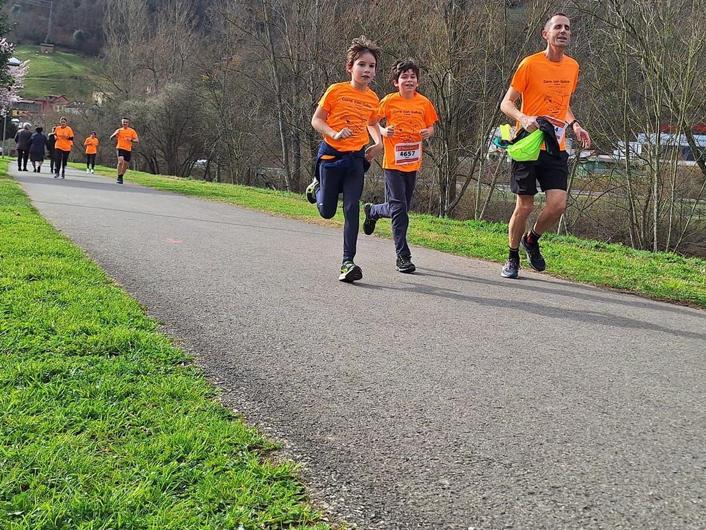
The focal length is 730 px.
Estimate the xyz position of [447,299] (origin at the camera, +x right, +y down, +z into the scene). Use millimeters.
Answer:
(761, 272, 5860)

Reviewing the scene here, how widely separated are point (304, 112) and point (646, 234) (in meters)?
15.9

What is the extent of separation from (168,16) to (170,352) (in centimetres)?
5490

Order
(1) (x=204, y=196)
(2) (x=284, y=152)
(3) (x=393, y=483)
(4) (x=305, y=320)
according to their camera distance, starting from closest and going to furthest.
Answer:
(3) (x=393, y=483), (4) (x=305, y=320), (1) (x=204, y=196), (2) (x=284, y=152)

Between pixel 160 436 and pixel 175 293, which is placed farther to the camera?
pixel 175 293

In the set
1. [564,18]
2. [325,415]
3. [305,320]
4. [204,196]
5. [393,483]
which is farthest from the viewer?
[204,196]

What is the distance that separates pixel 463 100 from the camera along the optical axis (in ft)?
64.7

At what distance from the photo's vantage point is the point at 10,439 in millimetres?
2804

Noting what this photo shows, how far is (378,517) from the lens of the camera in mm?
2413

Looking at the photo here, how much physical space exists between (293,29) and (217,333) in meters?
29.0

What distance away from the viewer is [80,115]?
59518 mm

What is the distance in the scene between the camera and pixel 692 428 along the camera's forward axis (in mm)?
3162

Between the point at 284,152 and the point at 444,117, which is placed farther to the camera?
the point at 284,152

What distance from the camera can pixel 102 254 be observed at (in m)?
7.67

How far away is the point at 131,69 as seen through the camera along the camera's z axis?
54.8m

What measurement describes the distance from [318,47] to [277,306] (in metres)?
26.4

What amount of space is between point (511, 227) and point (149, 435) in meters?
4.79

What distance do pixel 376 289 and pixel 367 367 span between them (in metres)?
2.28

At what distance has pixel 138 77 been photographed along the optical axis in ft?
180

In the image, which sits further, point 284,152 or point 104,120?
point 104,120

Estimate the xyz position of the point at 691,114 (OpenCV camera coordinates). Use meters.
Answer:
(9.76, -4.34, 20.19)

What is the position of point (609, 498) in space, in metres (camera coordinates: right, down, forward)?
(0.87, 0.79, 2.51)

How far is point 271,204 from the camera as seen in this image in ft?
54.4
